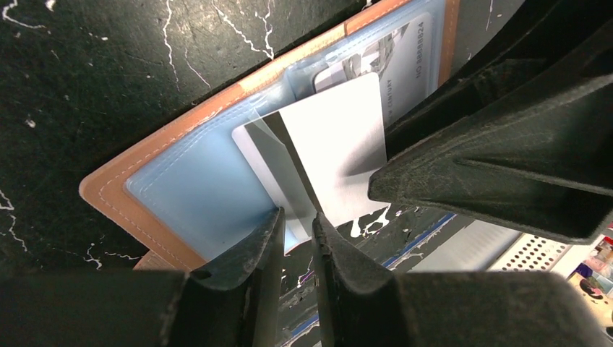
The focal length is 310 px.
> Checking alignment with the card holder at [179, 191]: does the arm go left or right?
A: left
B: right
A
> How far forward of the tool tip is the whitish credit card, along the tool axis?
A: 3.4 cm
B: 1.8 cm
A
> Give the horizontal offset in the image from the fingertips to the whitish credit card.
A: 4.1 cm left
B: 4.1 cm right
B
